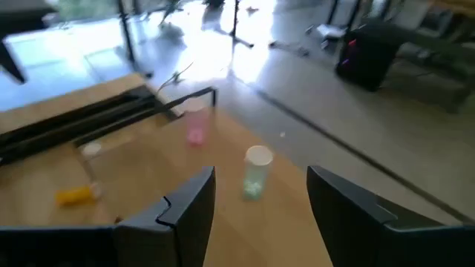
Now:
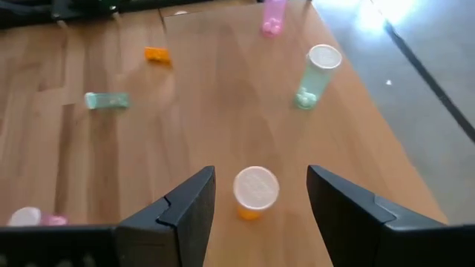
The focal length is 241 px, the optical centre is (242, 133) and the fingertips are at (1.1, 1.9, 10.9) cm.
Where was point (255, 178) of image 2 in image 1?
out of view
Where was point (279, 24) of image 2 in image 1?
[201, 133]
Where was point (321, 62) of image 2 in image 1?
[259, 161]
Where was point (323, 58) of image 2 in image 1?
[259, 157]
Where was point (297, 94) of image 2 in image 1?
[245, 189]
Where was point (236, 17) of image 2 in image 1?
[160, 138]
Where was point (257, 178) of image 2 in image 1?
out of view
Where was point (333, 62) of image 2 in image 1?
[267, 158]
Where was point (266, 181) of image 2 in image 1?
out of view
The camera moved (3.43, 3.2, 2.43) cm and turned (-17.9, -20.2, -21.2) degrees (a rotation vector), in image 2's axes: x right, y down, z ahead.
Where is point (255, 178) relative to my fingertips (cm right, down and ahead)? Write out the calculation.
In image 1: out of view, so can't triangulate
Depth ≈ 14.6 cm
Right of the camera = (x − centre x) × depth / focal length = (255 − 242) × 14.6 / 241 = 0.8 cm
Down from the camera = (y − centre y) × depth / focal length = (178 − 133) × 14.6 / 241 = 2.7 cm
From the fingertips = (right, down, depth) − fingertips = (0.8, 2.7, 14.6) − (1.1, 1.9, 10.9) = (-0.3, 0.8, 3.7) cm
Is that point where the fingertips would close? no
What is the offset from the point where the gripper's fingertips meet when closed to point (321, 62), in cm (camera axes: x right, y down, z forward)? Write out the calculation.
In image 1: (259, 161)
Lens distortion: small
Corrected for the turn = (259, 161) rotated by (17.9, 20.2, 21.2) degrees = (351, 107)
Shift in y = 107 − 62 = 45 px
Pixels from centre = 107 − 133 = -26 px
Depth = (focal length × move down − pixels from centre × move ahead) / shift = (241 × 3.2 − (-26) × 2.43) / 45 = (771.2 − (-63.18)) / 45 = 834.38 / 45 = 18.5 cm
Right of the camera = (x − centre x) × depth / focal length = (321 − 242) × 18.5 / 241 = 6.1 cm
Down from the camera = (y − centre y) × depth / focal length = (62 − 133) × 18.5 / 241 = -5.5 cm
From the fingertips = (right, down, depth) − fingertips = (6.1, -5.5, 18.5) − (1.1, 1.9, 10.9) = (5.0, -7.4, 7.6) cm
Is that point where the fingertips would close? no
